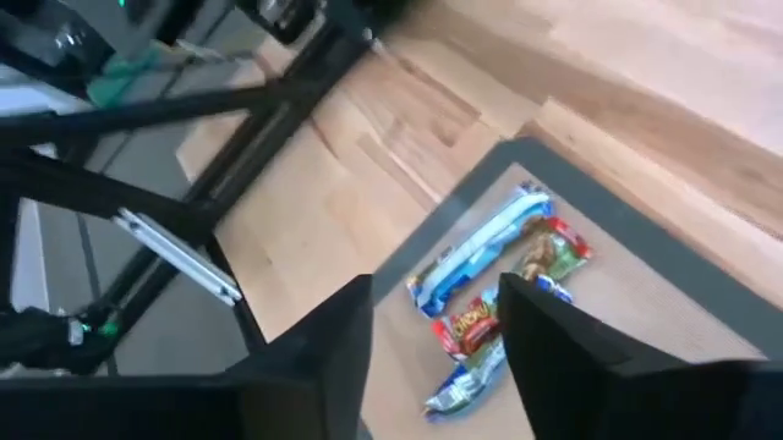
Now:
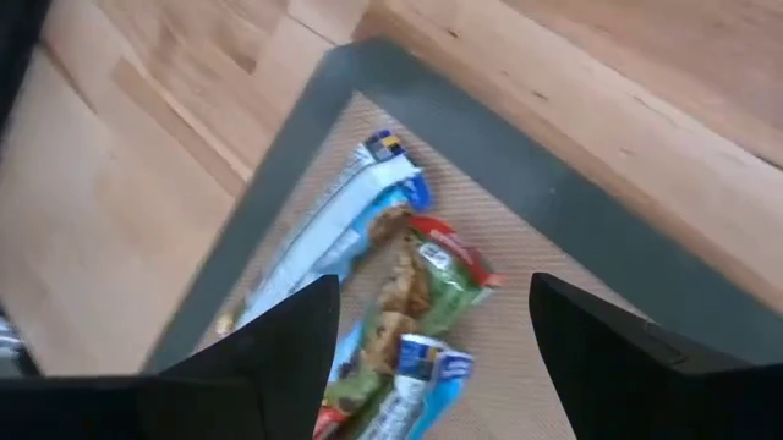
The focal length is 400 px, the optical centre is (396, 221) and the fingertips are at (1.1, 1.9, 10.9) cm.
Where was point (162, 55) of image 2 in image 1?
[393, 134]
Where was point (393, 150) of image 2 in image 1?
[536, 189]
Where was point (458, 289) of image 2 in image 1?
[569, 255]
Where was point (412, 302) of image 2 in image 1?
[544, 259]
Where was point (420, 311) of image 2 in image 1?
[548, 264]
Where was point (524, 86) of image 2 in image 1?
[608, 167]
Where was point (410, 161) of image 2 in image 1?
[546, 194]
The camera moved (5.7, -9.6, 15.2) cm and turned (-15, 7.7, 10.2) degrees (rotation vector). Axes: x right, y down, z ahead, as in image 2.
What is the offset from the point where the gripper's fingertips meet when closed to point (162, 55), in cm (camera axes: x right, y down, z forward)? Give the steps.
In image 1: (393, 134)
Lens distortion: small
Corrected for the turn = (393, 134) rotated by (15, -7.7, -10.2) degrees = (309, 20)
Parallax in x = 309 - 162 = 147 px
Pixels from centre = 309 - 396 = -87 px
Depth = (focal length * move right - pixels from centre * move ahead) / parallax = (400 * 5.7 - (-87) * 15.2) / 147 = (2280 - (-1322.4)) / 147 = 3602.4 / 147 = 24.5 cm
Right of the camera ~ -14.6 cm
Down from the camera ~ -10.3 cm
From the fingertips = (right, down, depth) - fingertips = (-14.6, -10.3, 24.5) - (1.1, 1.9, 10.9) = (-15.7, -12.2, 13.6) cm
Between the fingers? no
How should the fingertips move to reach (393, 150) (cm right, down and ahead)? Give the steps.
In image 1: (536, 189)
Lens distortion: small
Corrected for the turn = (536, 189) rotated by (15, -7.7, -10.2) degrees = (467, 62)
Parallax in y = 62 - 150 = -88 px
Pixels from centre = 62 - 221 = -159 px
Depth = (focal length * move down - pixels from centre * move ahead) / parallax = (400 * (-9.6) - (-159) * 15.2) / (-88) = (-3840 - (-2416.8)) / (-88) = -1423.2 / (-88) = 16.2 cm
Right of the camera = (x - centre x) * depth / focal length = (393 - 396) * 16.2 / 400 = -0.1 cm
Down from the camera = (y - centre y) * depth / focal length = (150 - 221) * 16.2 / 400 = -2.9 cm
From the fingertips = (right, down, depth) - fingertips = (-0.1, -2.9, 16.2) - (1.1, 1.9, 10.9) = (-1.2, -4.8, 5.3) cm
Between the fingers? no
